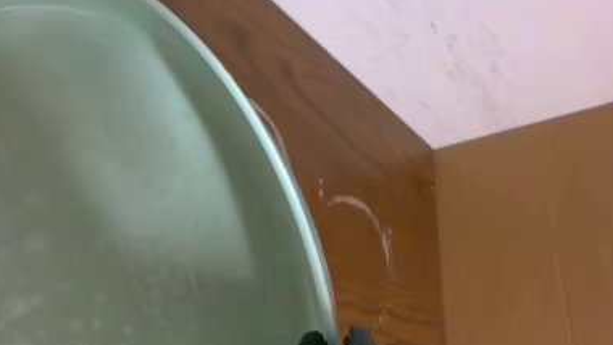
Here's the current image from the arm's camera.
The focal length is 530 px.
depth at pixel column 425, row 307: 0.73 metres
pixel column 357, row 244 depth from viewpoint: 0.63 metres
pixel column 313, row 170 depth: 0.59 metres
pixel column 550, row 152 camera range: 0.77 metres
